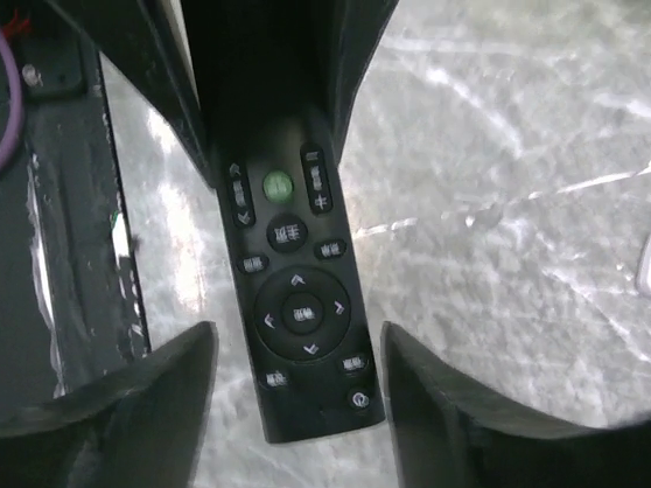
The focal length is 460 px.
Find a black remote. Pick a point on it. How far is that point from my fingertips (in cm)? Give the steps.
Where the fingertips would meet: at (296, 334), depth: about 14.9 cm
Black remote: at (287, 234), depth: about 14.3 cm
Ahead = object depth - fingertip depth = 14.3 - 14.9 = -0.6 cm
Right of the fingertips: about -0.3 cm
Down from the fingertips: about -3.2 cm
Straight-line distance = sqrt(ahead^2 + right^2 + down^2) = sqrt((-0.6)^2 + (-0.3)^2 + (-3.2)^2) = 3.3 cm
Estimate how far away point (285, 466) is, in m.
0.326
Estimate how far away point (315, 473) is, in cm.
32.6
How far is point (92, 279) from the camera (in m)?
0.339
